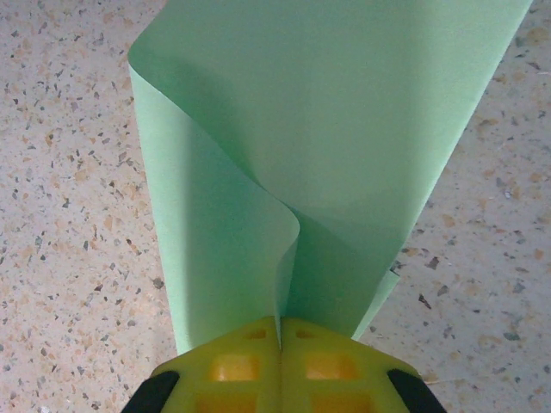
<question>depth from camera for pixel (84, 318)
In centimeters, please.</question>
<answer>11.3</answer>
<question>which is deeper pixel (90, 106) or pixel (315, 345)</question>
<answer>pixel (90, 106)</answer>
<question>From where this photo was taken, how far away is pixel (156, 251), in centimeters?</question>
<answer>10.7</answer>
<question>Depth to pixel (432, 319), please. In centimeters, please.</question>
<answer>8.6</answer>
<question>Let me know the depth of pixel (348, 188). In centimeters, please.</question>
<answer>8.9</answer>
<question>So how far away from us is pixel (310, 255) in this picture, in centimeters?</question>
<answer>9.1</answer>
